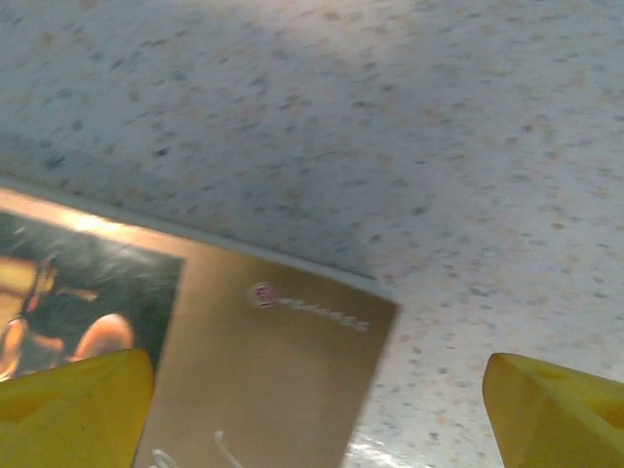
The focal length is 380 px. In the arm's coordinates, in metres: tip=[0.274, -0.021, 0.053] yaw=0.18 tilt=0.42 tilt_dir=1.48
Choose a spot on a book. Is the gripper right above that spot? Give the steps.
Book: pixel (244, 380)
Going straight down, the gripper lands at: (309, 344)
Gap right in the picture ~ -0.020 m
Gap up in the picture ~ -0.013 m
Picture right, in the arm's axes = (cos(yaw), sin(yaw)) = (cos(0.18), sin(0.18)) = (0.984, 0.179)
Picture up, in the arm's axes = (-sin(yaw), cos(yaw)) = (-0.179, 0.984)
Move = gap right * picture right + gap up * picture up = -0.020 * (0.984, 0.179) + (-0.013) * (-0.179, 0.984) = (-0.017, -0.016) m
Goal = tip + move = (0.274, -0.021) + (-0.017, -0.016) = (0.257, -0.037) m
Distance to move = sqrt((-0.017)**2 + (-0.016)**2) = 0.023 m
Lined up (within 0.02 m)? 0.023 >= 0.02, so no
